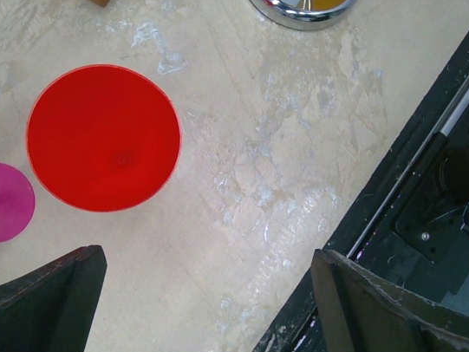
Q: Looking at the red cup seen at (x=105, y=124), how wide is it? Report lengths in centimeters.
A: 8.3 centimetres
